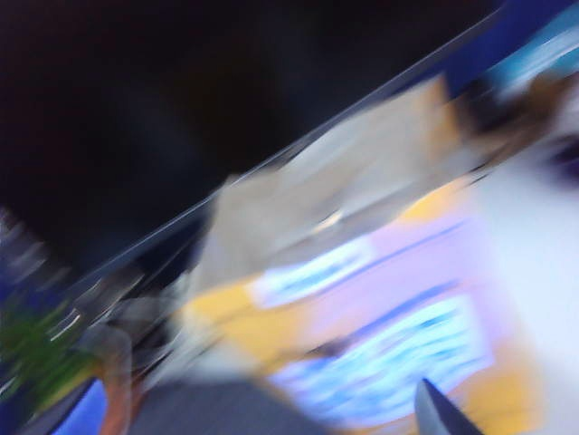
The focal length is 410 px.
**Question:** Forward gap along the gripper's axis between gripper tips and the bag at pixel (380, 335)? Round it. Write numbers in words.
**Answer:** eleven centimetres

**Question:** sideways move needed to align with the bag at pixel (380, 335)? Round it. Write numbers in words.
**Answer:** six centimetres right

